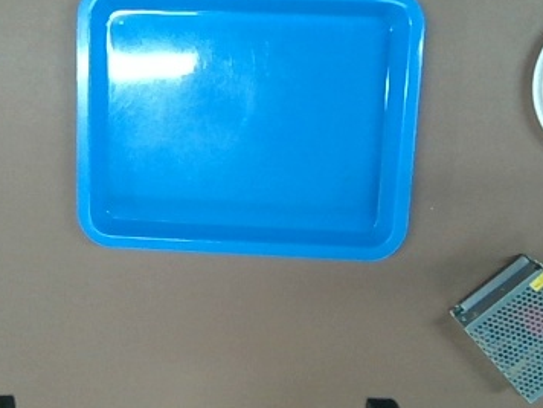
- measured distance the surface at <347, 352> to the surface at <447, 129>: 258 millimeters
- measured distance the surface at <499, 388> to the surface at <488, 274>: 131 millimeters
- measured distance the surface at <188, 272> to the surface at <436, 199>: 272 millimeters
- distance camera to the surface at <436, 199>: 625 millimeters
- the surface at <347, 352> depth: 650 millimeters
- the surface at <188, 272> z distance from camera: 631 millimeters
